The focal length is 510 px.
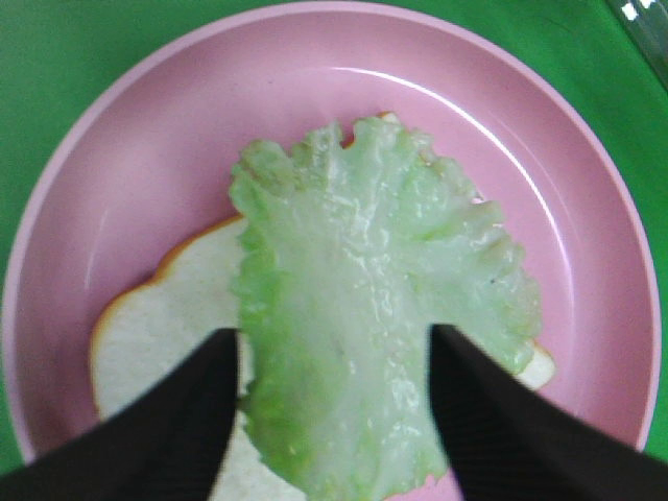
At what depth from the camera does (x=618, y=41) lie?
22.4 centimetres

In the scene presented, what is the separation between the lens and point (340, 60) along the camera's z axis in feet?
0.601

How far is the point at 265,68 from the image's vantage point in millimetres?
177

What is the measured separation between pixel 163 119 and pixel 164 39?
0.124ft

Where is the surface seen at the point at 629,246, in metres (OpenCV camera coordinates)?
(0.107, 0.007, 0.186)

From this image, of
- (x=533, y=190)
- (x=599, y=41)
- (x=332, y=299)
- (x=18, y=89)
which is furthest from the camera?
(x=599, y=41)

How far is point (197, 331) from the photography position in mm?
158

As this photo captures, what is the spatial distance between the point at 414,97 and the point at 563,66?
74 mm

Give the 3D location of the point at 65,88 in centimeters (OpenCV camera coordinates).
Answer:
(-9.3, -4.8, 18.1)

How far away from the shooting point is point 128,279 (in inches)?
6.61

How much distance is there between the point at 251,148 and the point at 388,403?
3.56 inches

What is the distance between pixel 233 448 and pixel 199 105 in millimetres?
111

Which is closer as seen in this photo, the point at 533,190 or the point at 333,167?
the point at 333,167

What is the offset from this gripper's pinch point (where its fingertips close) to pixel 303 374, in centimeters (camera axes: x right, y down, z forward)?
(-0.8, 0.8, 1.9)

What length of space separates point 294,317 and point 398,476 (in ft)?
0.172

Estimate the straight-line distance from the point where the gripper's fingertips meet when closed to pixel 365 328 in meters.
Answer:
0.039

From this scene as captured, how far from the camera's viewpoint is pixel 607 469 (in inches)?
2.56

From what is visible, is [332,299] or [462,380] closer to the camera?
[462,380]

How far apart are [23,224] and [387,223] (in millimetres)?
107

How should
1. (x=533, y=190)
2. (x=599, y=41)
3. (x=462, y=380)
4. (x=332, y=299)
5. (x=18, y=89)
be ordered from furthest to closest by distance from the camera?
(x=599, y=41) → (x=533, y=190) → (x=18, y=89) → (x=332, y=299) → (x=462, y=380)

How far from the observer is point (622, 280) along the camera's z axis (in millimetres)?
190

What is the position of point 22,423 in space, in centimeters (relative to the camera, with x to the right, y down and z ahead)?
(-8.4, 5.3, 14.0)

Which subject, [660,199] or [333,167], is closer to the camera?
[333,167]

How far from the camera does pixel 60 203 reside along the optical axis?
152mm

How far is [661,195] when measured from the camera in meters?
0.223

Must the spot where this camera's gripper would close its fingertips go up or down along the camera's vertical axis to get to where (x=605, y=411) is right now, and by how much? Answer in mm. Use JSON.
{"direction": "down", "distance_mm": 35}

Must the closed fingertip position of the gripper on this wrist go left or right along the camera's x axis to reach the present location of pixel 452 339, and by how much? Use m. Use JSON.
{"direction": "right", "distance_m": 0.025}
